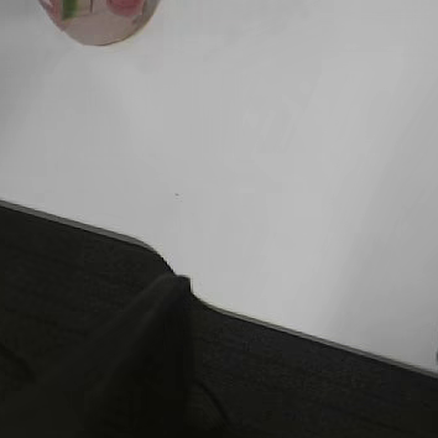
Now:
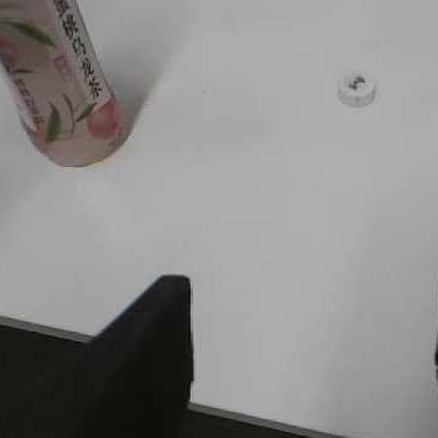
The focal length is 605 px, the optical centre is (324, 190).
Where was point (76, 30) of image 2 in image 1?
out of view
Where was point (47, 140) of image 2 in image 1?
[64, 16]
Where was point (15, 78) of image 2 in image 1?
out of view
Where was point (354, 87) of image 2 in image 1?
out of view
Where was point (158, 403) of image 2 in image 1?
on the gripper
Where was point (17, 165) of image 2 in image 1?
[36, 40]
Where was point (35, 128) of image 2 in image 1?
[50, 2]
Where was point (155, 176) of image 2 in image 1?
[183, 60]
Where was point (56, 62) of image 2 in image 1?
out of view
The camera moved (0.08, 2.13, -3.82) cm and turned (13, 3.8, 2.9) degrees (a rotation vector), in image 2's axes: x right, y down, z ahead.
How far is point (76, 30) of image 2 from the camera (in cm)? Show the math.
Match in image 1: out of view, so can't triangulate
Depth ~ 35.6 cm
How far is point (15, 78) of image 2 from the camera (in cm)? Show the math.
Match in image 1: out of view, so can't triangulate
Depth ~ 35.9 cm
